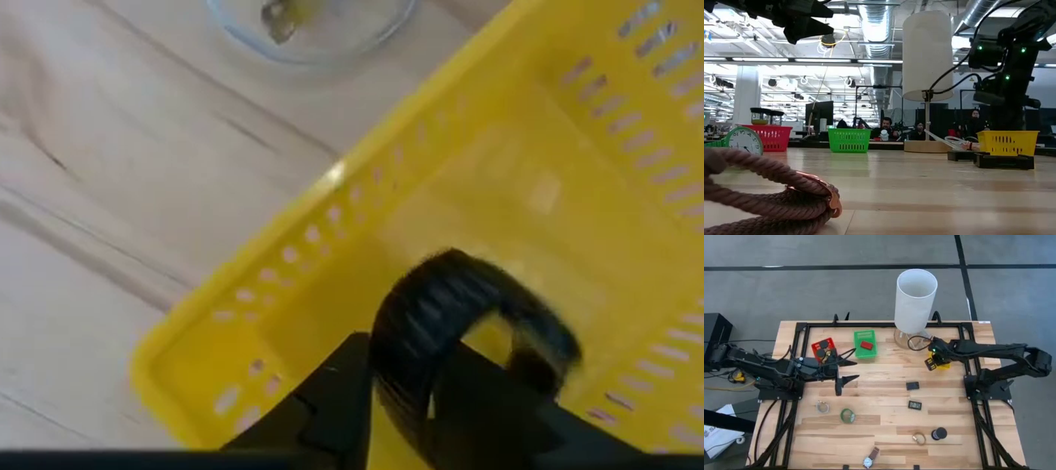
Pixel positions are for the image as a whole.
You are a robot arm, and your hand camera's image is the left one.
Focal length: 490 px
### How far from the camera would you say the yellow perforated plastic bin seen at (x=625, y=194) is?
About 162 mm

### wrist camera vertical offset from the tool axis to the yellow perforated plastic bin seen at (x=625, y=194)
23 mm up

### Q: lateral offset of the yellow perforated plastic bin seen at (x=625, y=194) from the end effector's fingertips.
79 mm right

